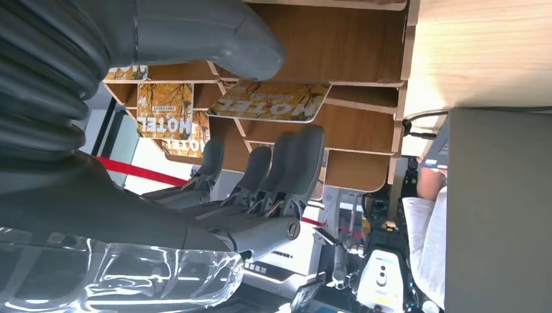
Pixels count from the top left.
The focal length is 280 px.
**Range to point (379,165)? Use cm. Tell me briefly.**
19.4 centimetres, roughly.

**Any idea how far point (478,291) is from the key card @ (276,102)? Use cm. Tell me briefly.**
Around 22.1 centimetres.

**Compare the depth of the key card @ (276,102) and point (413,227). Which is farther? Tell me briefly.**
Point (413,227) is the more distant one.

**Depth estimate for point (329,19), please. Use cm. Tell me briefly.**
Around 14.5 centimetres.

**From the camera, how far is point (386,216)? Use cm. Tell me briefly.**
It's roughly 202.0 centimetres from the lens.

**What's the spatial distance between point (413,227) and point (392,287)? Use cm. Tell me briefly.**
I get 91.7 centimetres.

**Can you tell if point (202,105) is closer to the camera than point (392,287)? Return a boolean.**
true

